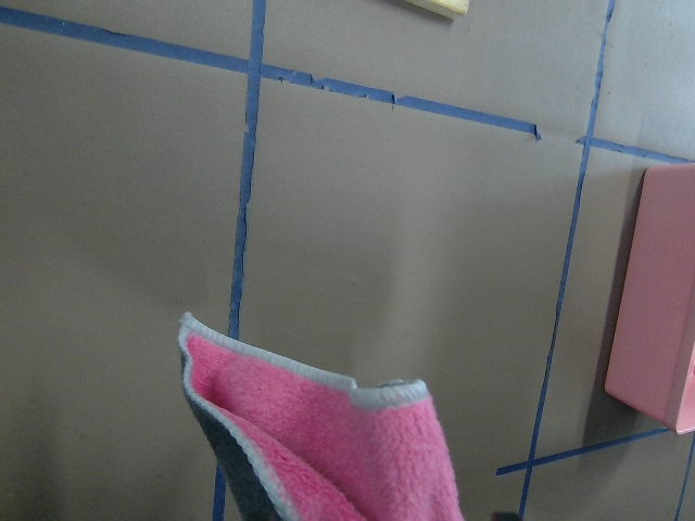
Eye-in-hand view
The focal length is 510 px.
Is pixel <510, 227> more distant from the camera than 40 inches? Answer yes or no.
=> no
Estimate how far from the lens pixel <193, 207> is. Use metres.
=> I'd estimate 0.379 metres.
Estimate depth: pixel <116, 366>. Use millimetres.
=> Somewhere near 373 millimetres.
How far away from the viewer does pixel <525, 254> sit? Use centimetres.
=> The camera is 55.9 centimetres from pixel <525, 254>.
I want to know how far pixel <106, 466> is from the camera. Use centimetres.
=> The camera is 38.3 centimetres from pixel <106, 466>.
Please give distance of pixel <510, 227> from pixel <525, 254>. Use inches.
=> Estimated: 1.6 inches.
